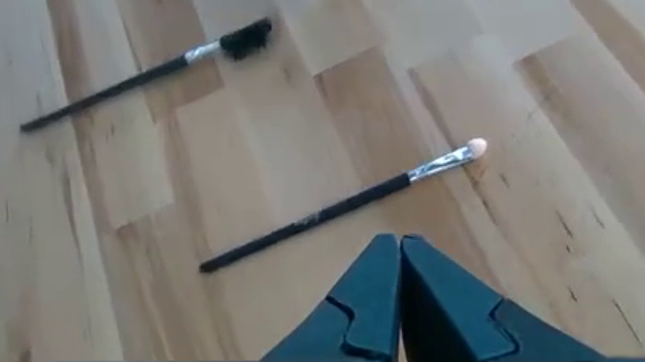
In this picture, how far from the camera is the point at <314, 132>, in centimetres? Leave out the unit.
25.3
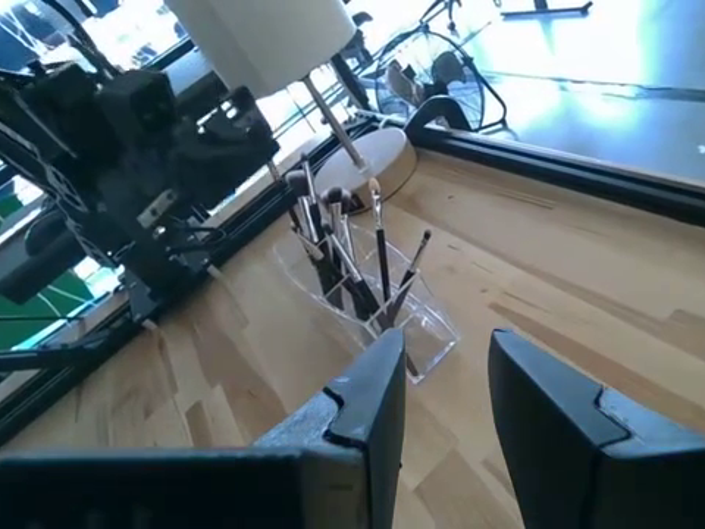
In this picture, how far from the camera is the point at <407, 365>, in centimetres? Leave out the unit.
36.3
